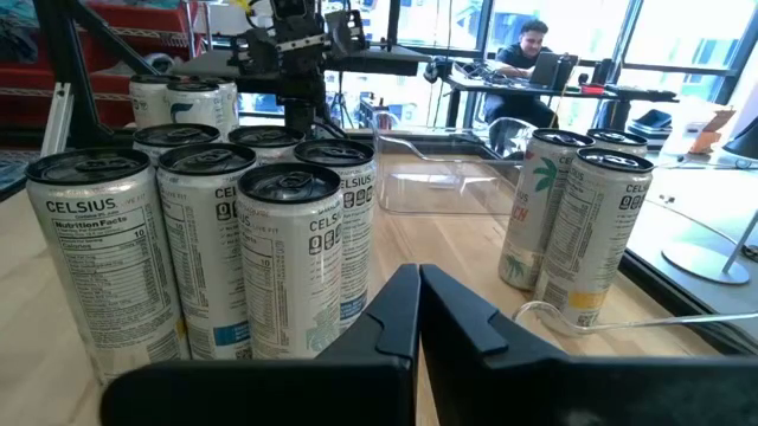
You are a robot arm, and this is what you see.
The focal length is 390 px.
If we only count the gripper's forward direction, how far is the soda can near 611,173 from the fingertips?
~17.3 cm
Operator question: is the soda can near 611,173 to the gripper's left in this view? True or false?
False
